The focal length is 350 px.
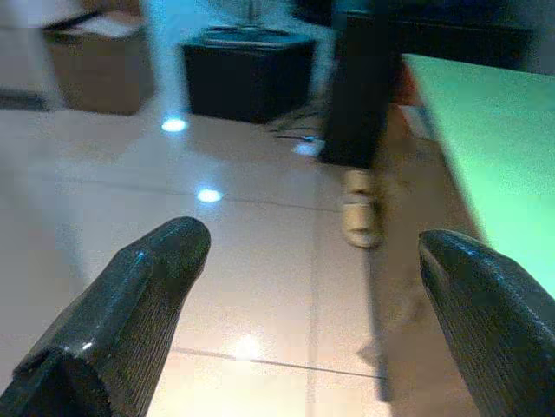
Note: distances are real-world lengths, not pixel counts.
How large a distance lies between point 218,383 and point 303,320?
0.810 feet

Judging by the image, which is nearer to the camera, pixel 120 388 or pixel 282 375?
pixel 120 388

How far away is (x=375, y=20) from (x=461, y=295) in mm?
1034

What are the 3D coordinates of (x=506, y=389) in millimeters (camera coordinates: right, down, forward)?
(41, 33, 65)

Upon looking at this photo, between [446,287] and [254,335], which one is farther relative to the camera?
[254,335]

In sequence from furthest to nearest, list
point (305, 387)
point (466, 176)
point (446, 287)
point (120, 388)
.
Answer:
1. point (305, 387)
2. point (466, 176)
3. point (446, 287)
4. point (120, 388)

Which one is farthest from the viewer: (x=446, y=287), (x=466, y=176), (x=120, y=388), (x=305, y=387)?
(x=305, y=387)

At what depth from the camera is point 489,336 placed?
2.75 inches

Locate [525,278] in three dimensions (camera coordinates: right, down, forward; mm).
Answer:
(50, 14, 72)

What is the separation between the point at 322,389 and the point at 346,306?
0.22 m

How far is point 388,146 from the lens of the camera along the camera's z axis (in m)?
0.99

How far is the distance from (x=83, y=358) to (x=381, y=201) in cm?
102.5

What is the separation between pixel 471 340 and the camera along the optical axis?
0.248ft

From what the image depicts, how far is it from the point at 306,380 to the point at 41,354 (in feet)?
2.70

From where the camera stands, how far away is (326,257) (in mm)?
1015

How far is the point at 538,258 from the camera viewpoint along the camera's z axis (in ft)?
1.12

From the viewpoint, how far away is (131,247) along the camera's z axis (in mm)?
79

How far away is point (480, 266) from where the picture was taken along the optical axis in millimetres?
77

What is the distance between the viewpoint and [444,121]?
0.52m

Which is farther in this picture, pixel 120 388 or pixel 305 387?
pixel 305 387

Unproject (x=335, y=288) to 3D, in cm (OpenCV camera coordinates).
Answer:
(14.4, 20.8, 94.9)

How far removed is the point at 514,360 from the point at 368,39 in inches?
41.93

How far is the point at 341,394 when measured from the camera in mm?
777
